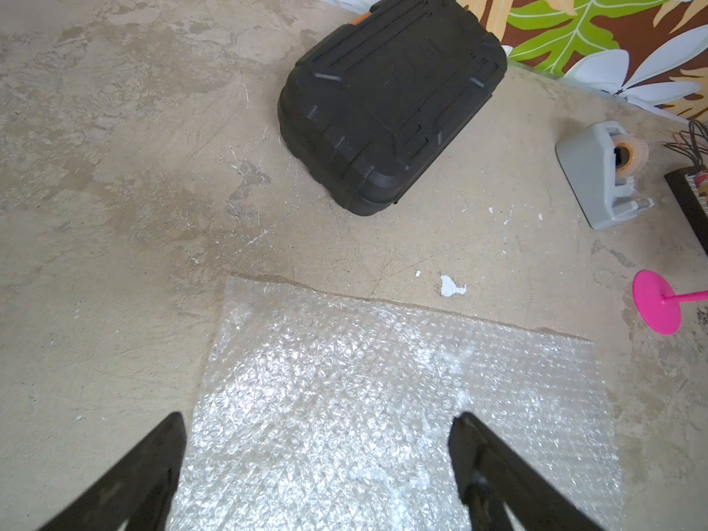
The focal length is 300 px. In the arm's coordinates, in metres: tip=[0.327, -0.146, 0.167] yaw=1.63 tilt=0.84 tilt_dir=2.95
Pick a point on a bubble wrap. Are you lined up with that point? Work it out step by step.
Bubble wrap: pixel (339, 382)
Where the gripper would land if it went straight down: (271, 397)
Error right in the picture ≈ 0.057 m
Error up in the picture ≈ 0.010 m
Picture right, in the arm's axes = (cos(yaw), sin(yaw)) = (cos(1.63), sin(1.63)) = (-0.059, 0.998)
Picture up, in the arm's axes = (-sin(yaw), cos(yaw)) = (-0.998, -0.059)
Move = error right × picture right + error up × picture up = 0.057 × (-0.059, 0.998) + 0.010 × (-0.998, -0.059) = (-0.013, 0.056) m
Target = tip + move = (0.327, -0.146) + (-0.013, 0.056) = (0.314, -0.090) m
Length of the move = √((-0.013)² + 0.056²) = 0.057 m
Lined up (within 0.02 m)? 0.057 ≥ 0.02, so no
